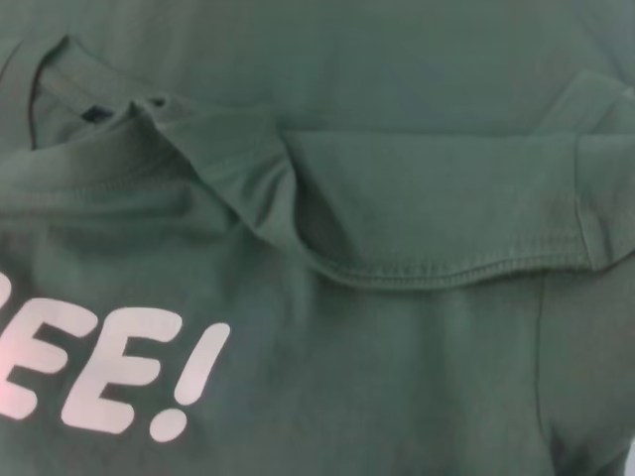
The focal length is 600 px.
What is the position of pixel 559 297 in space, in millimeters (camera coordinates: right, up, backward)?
(84, -21, -215)

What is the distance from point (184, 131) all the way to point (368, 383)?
0.473ft

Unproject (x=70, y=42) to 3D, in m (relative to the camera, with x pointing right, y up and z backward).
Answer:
(-0.141, 0.110, -0.339)

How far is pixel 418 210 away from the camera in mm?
243

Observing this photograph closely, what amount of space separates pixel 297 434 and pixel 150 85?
192 millimetres

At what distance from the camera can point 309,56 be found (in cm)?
29.2

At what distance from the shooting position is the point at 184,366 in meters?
0.240

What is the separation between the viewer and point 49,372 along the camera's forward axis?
0.831 feet

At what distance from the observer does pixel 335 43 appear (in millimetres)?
291

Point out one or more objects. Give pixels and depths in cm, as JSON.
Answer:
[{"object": "shirt", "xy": [417, 149], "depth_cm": 25.5}]

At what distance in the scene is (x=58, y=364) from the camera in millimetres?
254

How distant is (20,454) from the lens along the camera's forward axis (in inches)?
9.51

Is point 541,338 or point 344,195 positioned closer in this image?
point 541,338

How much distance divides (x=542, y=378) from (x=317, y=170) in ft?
0.405

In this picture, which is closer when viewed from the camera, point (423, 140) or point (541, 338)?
point (541, 338)

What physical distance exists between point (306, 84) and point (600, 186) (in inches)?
5.41

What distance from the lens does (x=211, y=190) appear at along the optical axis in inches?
10.74
